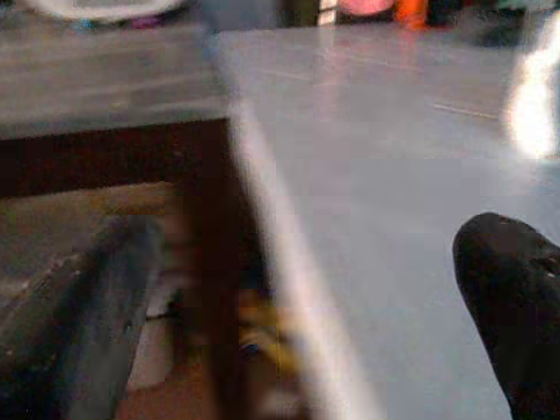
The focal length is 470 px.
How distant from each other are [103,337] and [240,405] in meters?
0.771

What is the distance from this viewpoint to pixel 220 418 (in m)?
0.790

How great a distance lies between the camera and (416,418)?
0.150m

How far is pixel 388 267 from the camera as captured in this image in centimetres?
21.1

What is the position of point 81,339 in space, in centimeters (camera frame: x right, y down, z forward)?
(-2.8, 1.8, 6.5)

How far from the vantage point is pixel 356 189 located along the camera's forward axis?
0.267 m

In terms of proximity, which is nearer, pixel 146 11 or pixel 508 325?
pixel 508 325

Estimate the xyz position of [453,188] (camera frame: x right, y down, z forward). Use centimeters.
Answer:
(9.7, -1.2, 26.3)

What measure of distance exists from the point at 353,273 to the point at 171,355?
87.6 centimetres

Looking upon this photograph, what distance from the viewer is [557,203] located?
24.7 cm

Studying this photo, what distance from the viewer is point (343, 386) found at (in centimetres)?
16.1

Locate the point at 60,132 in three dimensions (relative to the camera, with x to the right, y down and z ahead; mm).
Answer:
(-193, -68, 410)

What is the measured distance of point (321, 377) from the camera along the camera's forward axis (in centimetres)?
17.0

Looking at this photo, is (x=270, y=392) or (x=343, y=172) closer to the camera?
(x=343, y=172)

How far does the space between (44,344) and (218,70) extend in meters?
0.441

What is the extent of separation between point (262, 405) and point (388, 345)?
75.0 cm

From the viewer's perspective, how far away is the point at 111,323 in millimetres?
75

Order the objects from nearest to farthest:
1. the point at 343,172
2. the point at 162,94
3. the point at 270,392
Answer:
the point at 343,172
the point at 162,94
the point at 270,392

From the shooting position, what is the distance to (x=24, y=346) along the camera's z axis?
0.193 feet

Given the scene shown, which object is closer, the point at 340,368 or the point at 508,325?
the point at 508,325

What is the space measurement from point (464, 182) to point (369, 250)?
0.280ft

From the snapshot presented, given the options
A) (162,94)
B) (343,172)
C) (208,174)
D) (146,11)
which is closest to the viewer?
(343,172)

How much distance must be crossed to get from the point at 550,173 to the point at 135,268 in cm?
26.3
